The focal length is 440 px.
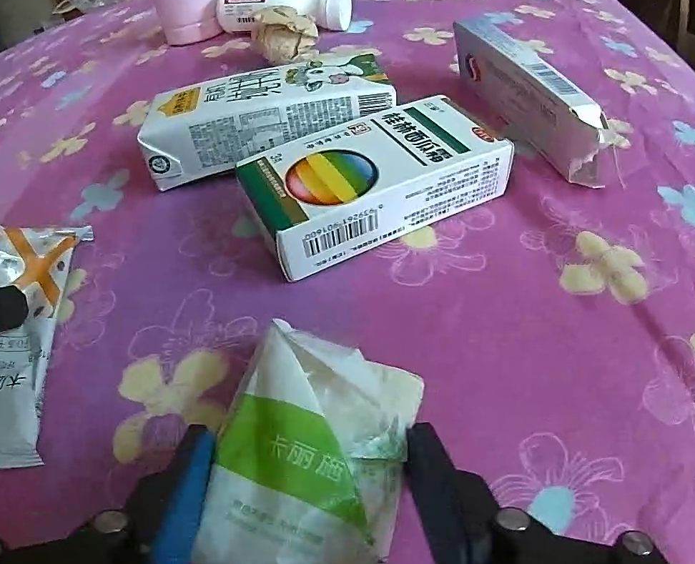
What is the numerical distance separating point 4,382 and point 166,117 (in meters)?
0.139

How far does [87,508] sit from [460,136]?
0.648 feet

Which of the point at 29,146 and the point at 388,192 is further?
the point at 29,146

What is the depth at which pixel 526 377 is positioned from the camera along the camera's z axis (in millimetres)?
133

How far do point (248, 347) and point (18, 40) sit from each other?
2.418 metres

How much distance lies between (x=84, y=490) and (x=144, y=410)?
0.120 ft

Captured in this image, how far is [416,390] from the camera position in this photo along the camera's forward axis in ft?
0.401

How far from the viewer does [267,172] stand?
0.542ft

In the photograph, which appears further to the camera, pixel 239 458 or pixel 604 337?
pixel 604 337

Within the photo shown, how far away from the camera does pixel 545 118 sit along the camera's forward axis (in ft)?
0.590

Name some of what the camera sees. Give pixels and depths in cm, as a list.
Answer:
- rainbow-printed medicine box [377, 182]: 15.5 cm
- long torn box [525, 89]: 18.5 cm
- white-and-green tissue pack [297, 461]: 9.6 cm
- milk carton [262, 124]: 18.6 cm
- crumpled brown paper ball [287, 28]: 26.4 cm

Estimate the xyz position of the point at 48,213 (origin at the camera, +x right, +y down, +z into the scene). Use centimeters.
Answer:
(-17.6, -4.6, 21.8)

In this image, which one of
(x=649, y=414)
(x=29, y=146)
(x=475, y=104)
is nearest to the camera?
(x=649, y=414)

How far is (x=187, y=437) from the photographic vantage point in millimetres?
102

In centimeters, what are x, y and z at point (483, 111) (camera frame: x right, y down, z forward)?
(7.9, -9.9, 23.2)

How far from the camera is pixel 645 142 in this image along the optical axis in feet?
0.699

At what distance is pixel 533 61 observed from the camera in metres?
0.182

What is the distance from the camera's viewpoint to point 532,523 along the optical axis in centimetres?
7.1
